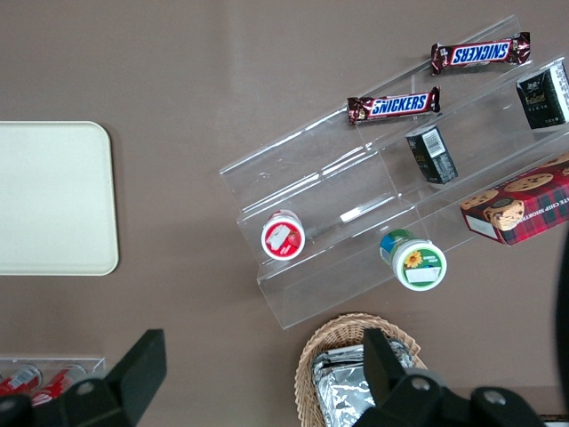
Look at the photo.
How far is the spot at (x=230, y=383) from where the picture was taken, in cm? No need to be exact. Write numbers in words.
sixty-three centimetres
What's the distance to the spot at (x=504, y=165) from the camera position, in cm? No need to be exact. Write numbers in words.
fifty-five centimetres
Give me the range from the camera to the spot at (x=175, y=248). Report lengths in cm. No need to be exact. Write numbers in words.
fifty-nine centimetres
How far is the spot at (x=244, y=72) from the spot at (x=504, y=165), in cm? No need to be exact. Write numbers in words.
forty-three centimetres
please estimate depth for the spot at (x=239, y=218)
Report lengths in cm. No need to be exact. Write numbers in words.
fifty-eight centimetres
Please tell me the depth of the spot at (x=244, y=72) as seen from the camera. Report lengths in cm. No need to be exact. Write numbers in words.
fifty-five centimetres
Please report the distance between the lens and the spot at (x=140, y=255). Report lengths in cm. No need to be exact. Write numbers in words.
sixty centimetres
